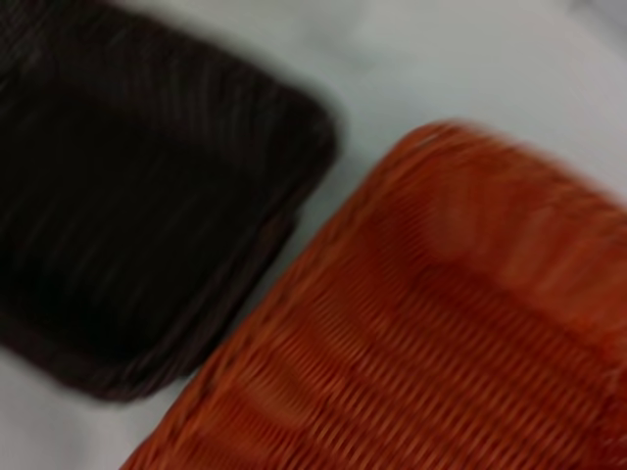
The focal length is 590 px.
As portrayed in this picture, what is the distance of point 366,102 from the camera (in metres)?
0.442

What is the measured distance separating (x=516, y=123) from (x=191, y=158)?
0.760 feet

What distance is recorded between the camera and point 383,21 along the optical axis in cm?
48.2

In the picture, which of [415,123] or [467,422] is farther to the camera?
[415,123]

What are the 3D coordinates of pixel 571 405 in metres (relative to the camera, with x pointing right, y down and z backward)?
(0.138, 0.093, -0.329)

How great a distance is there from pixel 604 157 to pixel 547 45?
0.354 ft

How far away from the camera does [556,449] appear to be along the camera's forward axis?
319 mm

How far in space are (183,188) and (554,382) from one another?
25.9 cm

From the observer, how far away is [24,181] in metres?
0.409

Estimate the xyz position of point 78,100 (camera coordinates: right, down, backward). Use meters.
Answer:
(-0.176, -0.099, -0.436)

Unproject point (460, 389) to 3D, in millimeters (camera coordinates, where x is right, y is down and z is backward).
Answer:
(79, 86, -335)

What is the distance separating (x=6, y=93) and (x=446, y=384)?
0.373 metres

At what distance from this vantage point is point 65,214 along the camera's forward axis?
1.298 ft

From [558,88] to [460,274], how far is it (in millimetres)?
177

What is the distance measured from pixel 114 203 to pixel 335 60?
0.200 m

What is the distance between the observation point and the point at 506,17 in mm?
479

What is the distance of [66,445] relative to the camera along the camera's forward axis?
33.3cm

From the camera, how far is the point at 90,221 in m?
0.393

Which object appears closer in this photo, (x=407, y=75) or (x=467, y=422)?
(x=467, y=422)

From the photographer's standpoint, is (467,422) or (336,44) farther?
(336,44)

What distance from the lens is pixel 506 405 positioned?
330 millimetres
